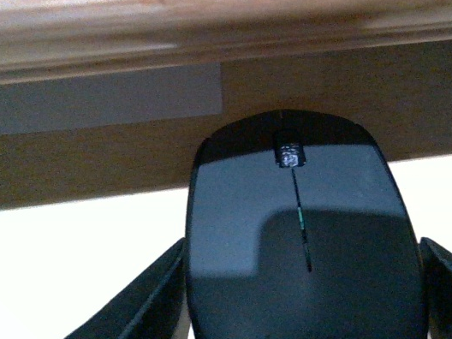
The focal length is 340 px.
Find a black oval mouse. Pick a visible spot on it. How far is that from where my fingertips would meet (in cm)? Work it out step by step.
Where the fingertips would meet: at (296, 248), depth ≈ 10.0 cm
Black oval mouse: at (305, 282), depth ≈ 7.6 cm
Forward = object depth - fingertip depth = 7.6 - 10.0 = -2.4 cm
Right of the fingertips ≈ 0.0 cm
Down from the fingertips ≈ 0.2 cm
Straight-line distance = √(forward² + right² + down²) = √((-2.4)² + 0.0² + 0.2²) = 2.4 cm
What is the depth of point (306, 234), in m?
0.082
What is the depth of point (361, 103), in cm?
12.9
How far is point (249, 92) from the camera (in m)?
0.131
